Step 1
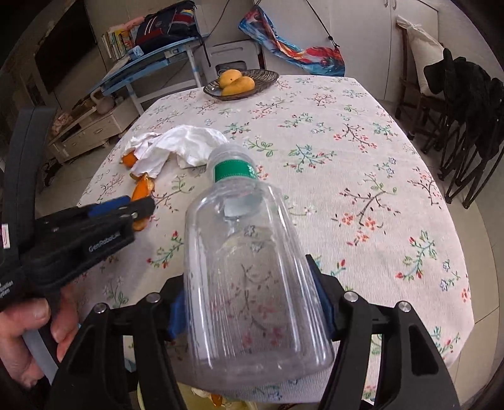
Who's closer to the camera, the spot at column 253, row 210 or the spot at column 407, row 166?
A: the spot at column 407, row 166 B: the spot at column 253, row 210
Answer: B
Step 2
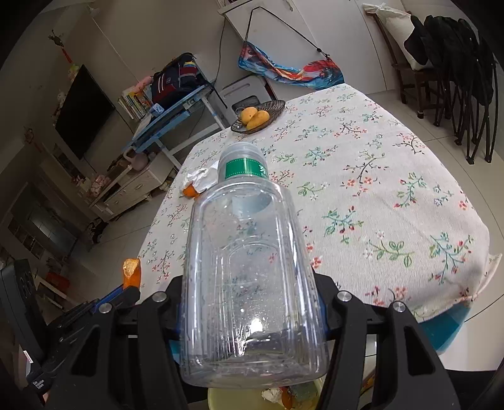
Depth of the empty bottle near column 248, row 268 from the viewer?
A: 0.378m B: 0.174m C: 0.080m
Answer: C
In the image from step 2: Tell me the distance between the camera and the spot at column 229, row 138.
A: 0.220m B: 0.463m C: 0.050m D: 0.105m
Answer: B
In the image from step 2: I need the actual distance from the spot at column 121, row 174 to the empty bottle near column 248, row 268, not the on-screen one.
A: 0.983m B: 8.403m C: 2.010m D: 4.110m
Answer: C
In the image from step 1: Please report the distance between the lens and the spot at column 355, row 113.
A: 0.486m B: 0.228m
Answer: B
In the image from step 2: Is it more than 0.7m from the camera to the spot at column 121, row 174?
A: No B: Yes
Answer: B
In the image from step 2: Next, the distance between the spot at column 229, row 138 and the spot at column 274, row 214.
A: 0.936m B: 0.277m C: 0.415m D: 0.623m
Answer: C
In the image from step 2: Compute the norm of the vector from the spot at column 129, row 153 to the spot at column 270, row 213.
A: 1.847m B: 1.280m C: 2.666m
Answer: A
